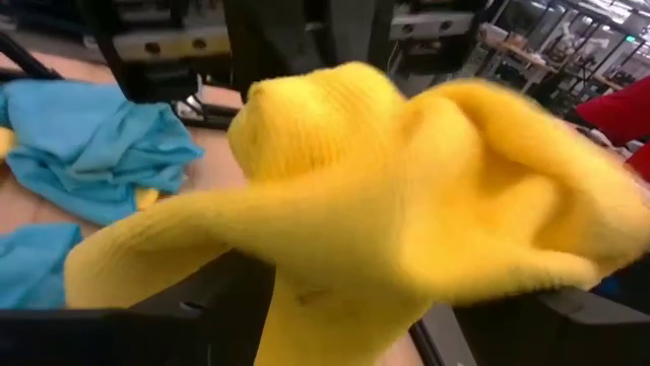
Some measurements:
In the photo, the yellow cloth at (425,199) is found to the right of the gripper.
In the camera picture, the vertical way to aim at the yellow cloth at (425,199) is up.
The camera's distance to the yellow cloth at (425,199) comes out to 0.072 metres.
